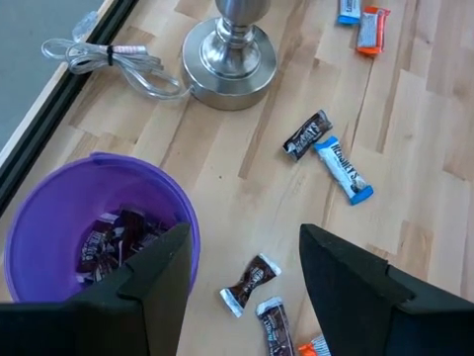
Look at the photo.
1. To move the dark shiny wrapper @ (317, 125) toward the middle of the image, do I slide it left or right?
left
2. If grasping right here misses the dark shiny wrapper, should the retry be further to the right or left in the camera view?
right
